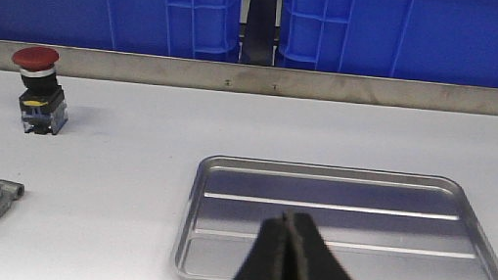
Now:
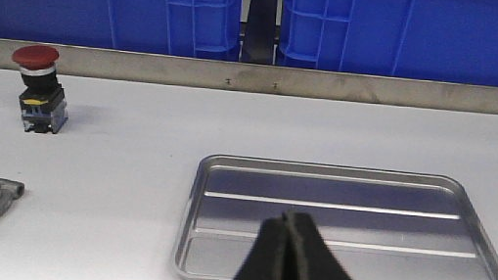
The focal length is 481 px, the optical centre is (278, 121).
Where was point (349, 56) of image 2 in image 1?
[348, 57]
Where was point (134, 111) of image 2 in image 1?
[134, 112]
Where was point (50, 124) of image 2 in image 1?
[50, 126]
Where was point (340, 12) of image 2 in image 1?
[340, 13]
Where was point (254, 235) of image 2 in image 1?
[254, 235]
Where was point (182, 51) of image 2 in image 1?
[181, 52]
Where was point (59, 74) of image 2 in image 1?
[59, 76]
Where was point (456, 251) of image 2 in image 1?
[455, 251]
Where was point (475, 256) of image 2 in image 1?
[473, 256]
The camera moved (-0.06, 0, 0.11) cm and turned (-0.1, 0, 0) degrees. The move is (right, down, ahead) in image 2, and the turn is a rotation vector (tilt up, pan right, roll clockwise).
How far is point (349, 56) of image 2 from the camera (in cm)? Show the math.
Same point in image 1: (348, 57)
Lens distortion: small
With the camera's turn undone = (348, 57) rotated by (0.1, 0, 0) degrees = (348, 56)
Disparity in x = 348 - 349 = -1 px, too small to triangulate
Depth by eye: about 56.8 cm
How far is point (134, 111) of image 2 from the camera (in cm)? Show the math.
Same point in image 1: (134, 112)
Lens distortion: small
With the camera's turn undone = (134, 112) rotated by (0.1, 0, 0) degrees = (134, 111)
Disparity in x = 134 - 134 = 0 px, too small to triangulate
Depth by eye: about 51.6 cm
